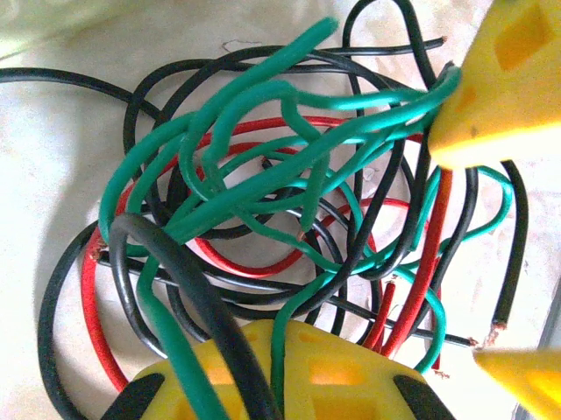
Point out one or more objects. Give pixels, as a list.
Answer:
- cables (280, 201)

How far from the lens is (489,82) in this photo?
72 millimetres

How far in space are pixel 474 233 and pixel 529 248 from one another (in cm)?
7.1

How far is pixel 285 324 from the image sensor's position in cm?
8.3

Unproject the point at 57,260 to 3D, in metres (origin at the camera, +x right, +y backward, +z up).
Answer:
(-0.056, -0.088, -0.012)

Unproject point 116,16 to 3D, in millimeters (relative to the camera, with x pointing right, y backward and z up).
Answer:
(-49, -106, 61)

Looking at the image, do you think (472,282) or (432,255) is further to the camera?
(472,282)

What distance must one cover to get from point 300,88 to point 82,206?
0.296 ft

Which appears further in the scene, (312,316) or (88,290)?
(312,316)

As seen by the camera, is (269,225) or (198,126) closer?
(198,126)

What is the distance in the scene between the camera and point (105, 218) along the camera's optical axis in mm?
71

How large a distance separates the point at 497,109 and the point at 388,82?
9.7 centimetres

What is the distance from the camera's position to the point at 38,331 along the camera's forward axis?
0.08 m

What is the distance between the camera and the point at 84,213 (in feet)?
0.30

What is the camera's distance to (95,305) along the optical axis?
9.0 cm

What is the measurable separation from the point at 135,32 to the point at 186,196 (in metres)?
0.06

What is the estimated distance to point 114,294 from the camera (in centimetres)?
9.3

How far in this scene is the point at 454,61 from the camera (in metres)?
0.20
